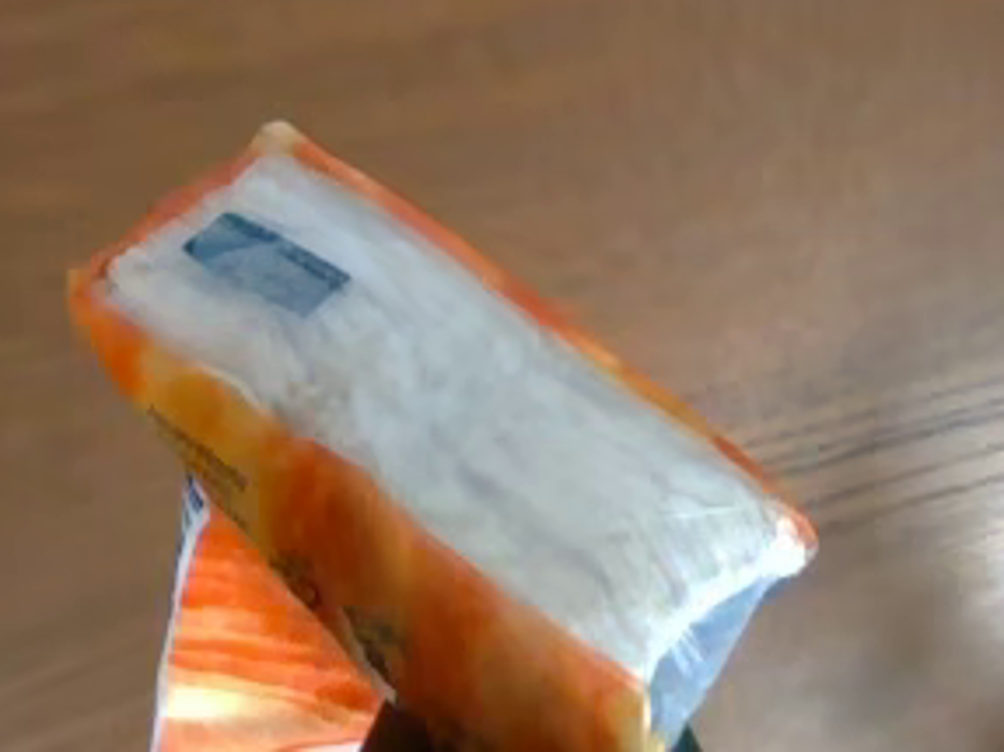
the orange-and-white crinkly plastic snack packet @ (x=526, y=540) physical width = 2.9 cm.
